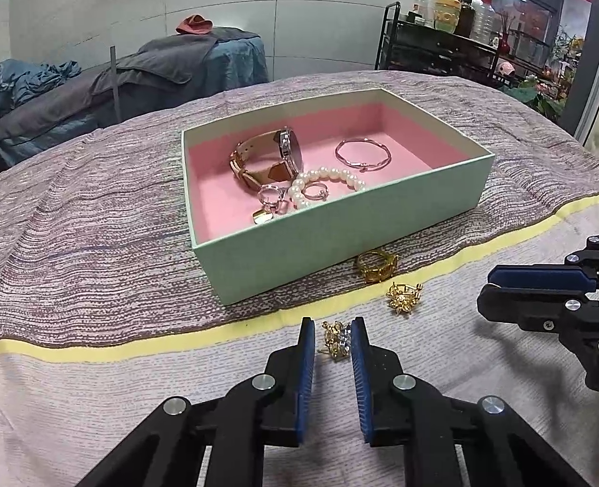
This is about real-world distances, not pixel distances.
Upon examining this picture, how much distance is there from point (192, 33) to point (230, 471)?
1.009 metres

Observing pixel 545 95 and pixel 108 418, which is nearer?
pixel 108 418

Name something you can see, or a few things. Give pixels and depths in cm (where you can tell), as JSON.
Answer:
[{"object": "mint box", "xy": [332, 233], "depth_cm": 15.4}, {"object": "gold flower earring", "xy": [403, 298], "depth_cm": 15.0}, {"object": "bangle", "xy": [363, 153]}, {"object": "yellow band", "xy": [142, 348]}, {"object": "pearl bracelet", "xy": [327, 181]}, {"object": "watch", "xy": [270, 155], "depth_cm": 26.5}]

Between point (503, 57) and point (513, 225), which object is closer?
point (513, 225)

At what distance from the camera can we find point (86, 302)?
15.8cm

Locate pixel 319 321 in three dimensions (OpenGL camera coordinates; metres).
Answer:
(0.010, -0.041, -0.150)

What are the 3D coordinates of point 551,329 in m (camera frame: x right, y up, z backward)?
(0.104, -0.036, -0.084)

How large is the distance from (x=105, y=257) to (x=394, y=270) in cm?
20.7

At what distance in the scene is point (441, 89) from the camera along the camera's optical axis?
389 mm

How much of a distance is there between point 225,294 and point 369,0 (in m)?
1.390

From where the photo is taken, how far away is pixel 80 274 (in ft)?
0.566

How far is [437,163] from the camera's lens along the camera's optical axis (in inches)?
8.90

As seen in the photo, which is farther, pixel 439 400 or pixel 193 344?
pixel 193 344

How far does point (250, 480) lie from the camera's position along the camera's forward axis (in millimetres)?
46

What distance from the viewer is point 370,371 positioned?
3.26 inches

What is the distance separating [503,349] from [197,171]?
264 millimetres

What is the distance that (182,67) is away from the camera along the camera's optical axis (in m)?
0.673

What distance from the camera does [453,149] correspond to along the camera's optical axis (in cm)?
20.1
